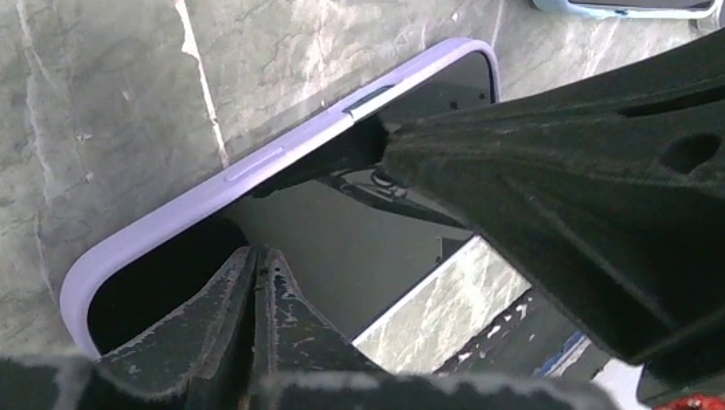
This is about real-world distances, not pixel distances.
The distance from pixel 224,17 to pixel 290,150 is 3.8 cm.
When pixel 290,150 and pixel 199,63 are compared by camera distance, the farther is pixel 290,150.
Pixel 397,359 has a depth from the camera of 24.1 cm.
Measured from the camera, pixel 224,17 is 13.6 cm away.
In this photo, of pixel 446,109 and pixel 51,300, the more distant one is pixel 446,109.
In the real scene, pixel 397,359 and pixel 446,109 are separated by 10.4 cm, point to point.
